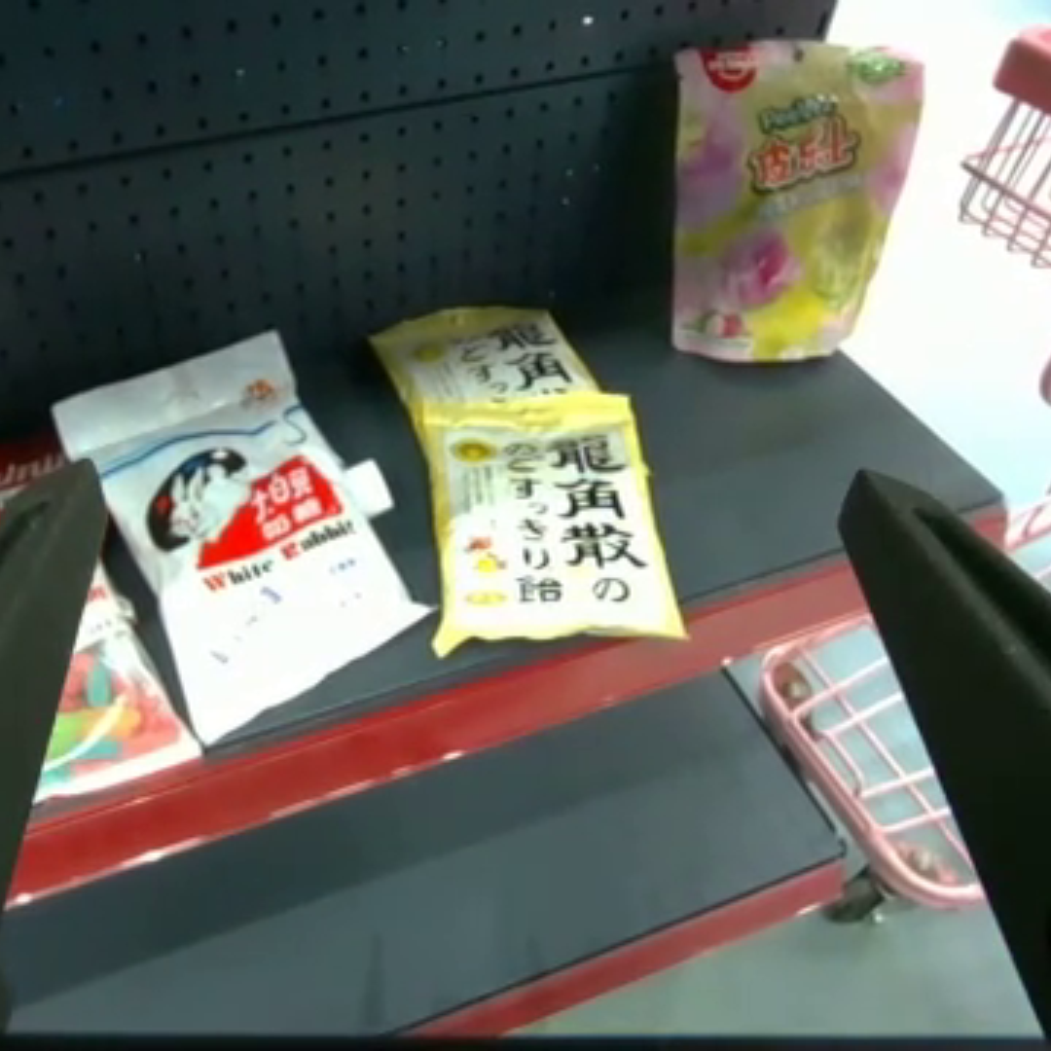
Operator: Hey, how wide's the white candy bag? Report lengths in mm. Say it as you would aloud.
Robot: one hundred twenty-five millimetres
